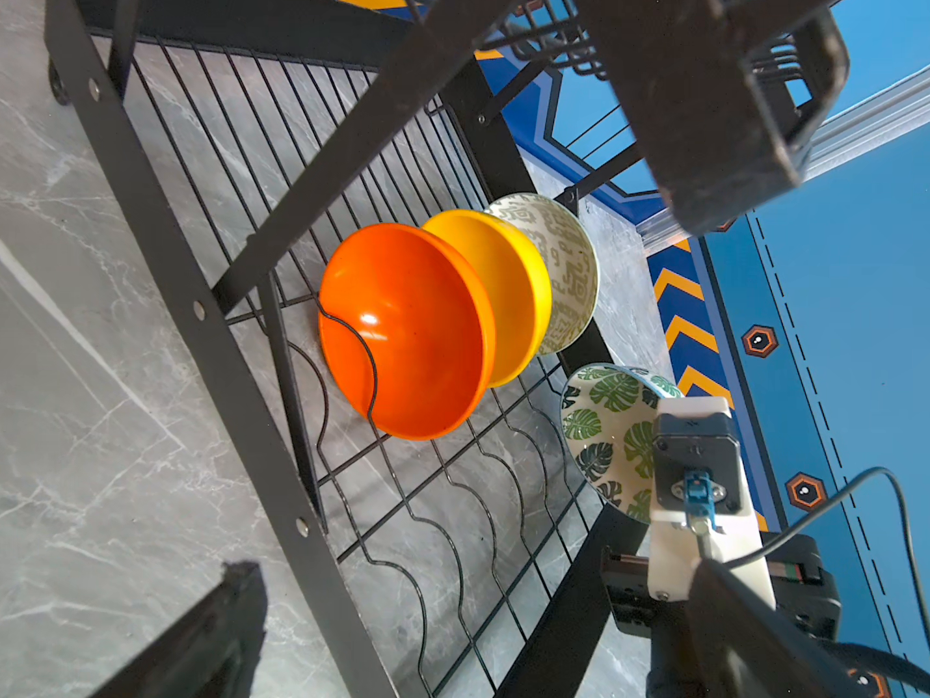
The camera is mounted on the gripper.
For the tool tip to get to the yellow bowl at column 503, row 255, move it 1 cm right, 1 cm up and 18 cm forward.
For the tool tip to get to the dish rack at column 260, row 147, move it 14 cm left, 6 cm up and 24 cm forward.
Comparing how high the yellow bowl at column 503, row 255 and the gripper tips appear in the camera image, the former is higher.
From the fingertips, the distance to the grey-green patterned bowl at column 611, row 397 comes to 27 cm.
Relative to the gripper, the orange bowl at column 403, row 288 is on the left.
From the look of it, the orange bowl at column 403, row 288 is 25 cm from the camera.
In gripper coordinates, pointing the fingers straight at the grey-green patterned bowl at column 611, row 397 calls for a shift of 10 cm right and 10 cm down.
